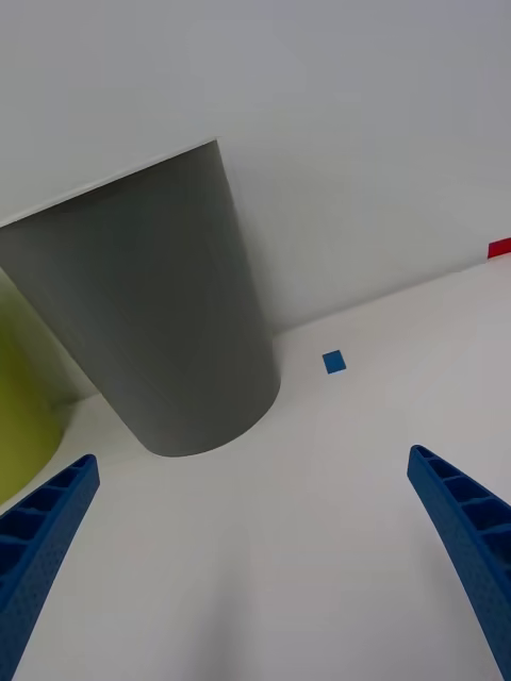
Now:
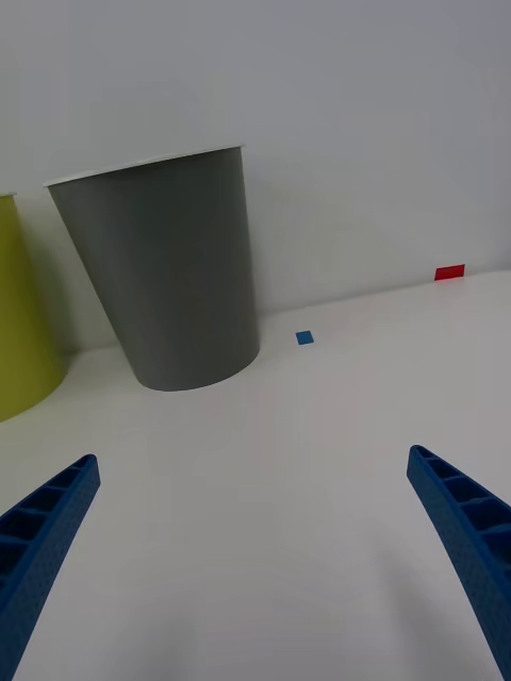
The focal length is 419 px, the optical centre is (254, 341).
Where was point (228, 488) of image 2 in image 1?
[251, 634]
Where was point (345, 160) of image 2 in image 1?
[357, 128]
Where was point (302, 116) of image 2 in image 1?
[295, 81]
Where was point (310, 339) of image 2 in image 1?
[341, 365]
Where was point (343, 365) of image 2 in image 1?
[388, 402]
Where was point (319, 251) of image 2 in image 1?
[339, 246]
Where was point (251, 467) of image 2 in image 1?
[281, 591]
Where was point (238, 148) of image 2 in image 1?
[213, 142]
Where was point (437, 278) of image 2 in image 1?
[490, 255]
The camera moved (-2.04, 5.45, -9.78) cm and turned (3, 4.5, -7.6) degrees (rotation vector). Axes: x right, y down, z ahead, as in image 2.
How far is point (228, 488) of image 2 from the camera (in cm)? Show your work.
Same point in image 1: (251, 634)
Lens distortion: small
Corrected for the turn = (251, 634) rotated by (-3, -4.5, 7.6) degrees = (175, 665)
Parallax in y = 665 − 488 = 177 px
Pixels from centre = 665 − 341 = 324 px
Depth = (focal length × move down − pixels from centre × move ahead) ÷ parallax = (419 × 5.45 − 324 × (-9.78)) ÷ 177 = (2283.55 − (-3168.72)) ÷ 177 = 5452.27 ÷ 177 = 30.8 cm
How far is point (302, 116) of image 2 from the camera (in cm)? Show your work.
Same point in image 1: (295, 81)
Lens distortion: small
Corrected for the turn = (295, 81) rotated by (-3, -4.5, 7.6) degrees = (293, 117)
Parallax in x = 293 − 302 = -9 px, too small to triangulate
Depth ≈ 51.1 cm
